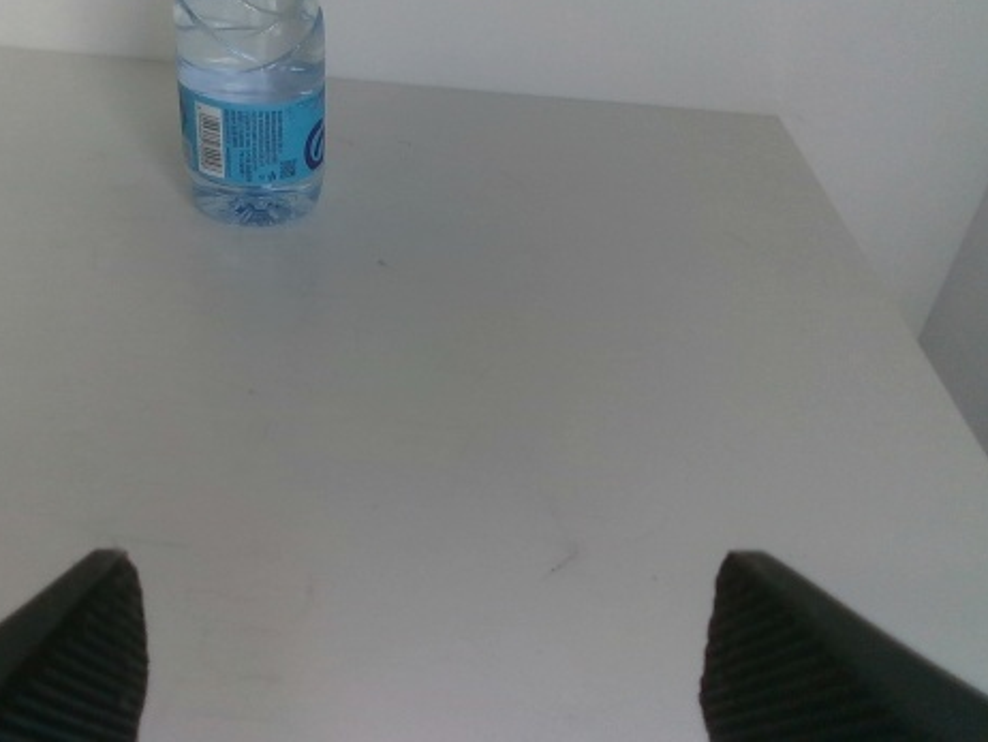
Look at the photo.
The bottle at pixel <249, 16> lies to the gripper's left.
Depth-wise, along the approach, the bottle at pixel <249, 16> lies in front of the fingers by 33.0 cm.
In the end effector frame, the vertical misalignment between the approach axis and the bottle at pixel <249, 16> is 6.8 cm up.
